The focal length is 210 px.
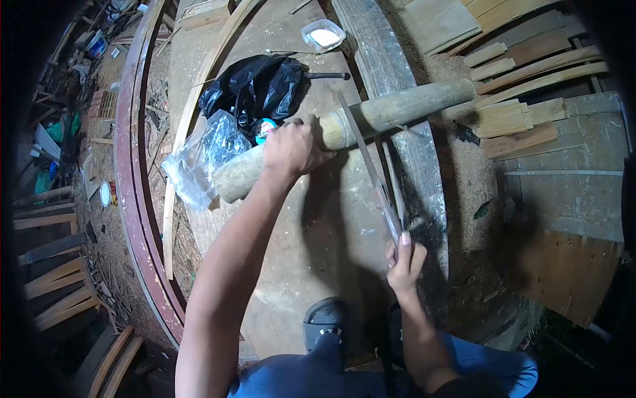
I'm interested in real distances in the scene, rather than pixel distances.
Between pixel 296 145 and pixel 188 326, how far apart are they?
0.310 metres

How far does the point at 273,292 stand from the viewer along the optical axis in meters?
0.464

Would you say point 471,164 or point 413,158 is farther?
point 471,164

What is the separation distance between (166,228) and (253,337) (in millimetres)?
380

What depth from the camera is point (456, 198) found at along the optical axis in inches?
41.96

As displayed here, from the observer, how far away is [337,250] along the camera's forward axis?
0.476m

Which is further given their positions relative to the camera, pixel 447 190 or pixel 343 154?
pixel 447 190

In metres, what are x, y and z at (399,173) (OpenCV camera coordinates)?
(0.182, -0.076, 0.477)

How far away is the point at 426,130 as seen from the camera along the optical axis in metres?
0.465

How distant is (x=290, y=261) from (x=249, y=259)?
0.227 m

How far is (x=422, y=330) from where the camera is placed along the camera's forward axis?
0.295 metres

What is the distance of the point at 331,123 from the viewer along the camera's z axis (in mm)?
367

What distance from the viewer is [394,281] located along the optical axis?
0.303 m

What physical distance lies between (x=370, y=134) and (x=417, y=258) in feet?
0.896

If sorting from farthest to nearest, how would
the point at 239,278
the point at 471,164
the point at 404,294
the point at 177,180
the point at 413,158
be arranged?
the point at 471,164, the point at 413,158, the point at 177,180, the point at 404,294, the point at 239,278

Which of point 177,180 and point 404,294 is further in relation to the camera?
point 177,180

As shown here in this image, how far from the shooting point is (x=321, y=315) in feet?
1.511

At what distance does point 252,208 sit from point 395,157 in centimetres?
36.4

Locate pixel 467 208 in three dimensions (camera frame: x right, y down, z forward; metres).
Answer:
(0.904, 0.026, 1.081)

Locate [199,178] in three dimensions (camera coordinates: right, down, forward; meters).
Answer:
(-0.292, -0.061, 0.406)

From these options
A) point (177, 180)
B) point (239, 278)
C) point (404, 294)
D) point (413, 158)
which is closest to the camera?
point (239, 278)

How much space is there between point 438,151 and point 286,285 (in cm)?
107.4

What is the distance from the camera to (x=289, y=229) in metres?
0.455
